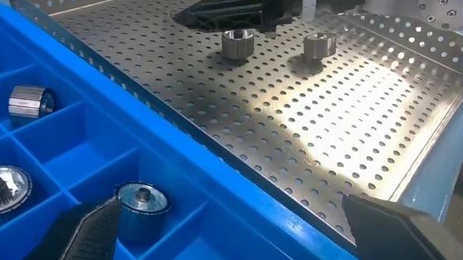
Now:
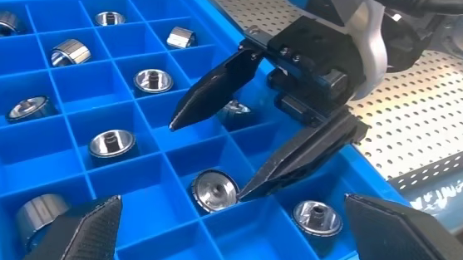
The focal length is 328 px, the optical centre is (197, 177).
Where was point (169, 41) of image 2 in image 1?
[10, 110]
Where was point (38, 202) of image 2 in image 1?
out of view
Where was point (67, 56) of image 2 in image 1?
out of view
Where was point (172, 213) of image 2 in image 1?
out of view
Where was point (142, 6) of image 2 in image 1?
out of view
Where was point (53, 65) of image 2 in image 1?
out of view
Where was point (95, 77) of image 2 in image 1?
out of view
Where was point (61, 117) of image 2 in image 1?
out of view
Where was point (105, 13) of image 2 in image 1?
out of view
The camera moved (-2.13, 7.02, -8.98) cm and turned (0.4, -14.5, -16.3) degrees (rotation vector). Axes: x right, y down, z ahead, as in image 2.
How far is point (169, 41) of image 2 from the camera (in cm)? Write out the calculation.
Match in image 1: (10, 110)
Lens distortion: small
Without the rotation = (10, 110) rotated by (-0.4, 14.5, 16.3) degrees = (130, 84)
Shift in y = 84 - 41 = 43 px
Pixels from centre = 84 - 177 = -93 px
Depth = (focal length · move down - pixels from centre · move ahead) / shift = (328 · 7.02 - (-93) · (-8.98)) / 43 = (2302.56 - 835.14) / 43 = 1467.42 / 43 = 34.1 cm
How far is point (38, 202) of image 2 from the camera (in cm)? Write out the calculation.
Match in image 1: out of view, so can't triangulate
Depth by eye ≈ 19.6 cm
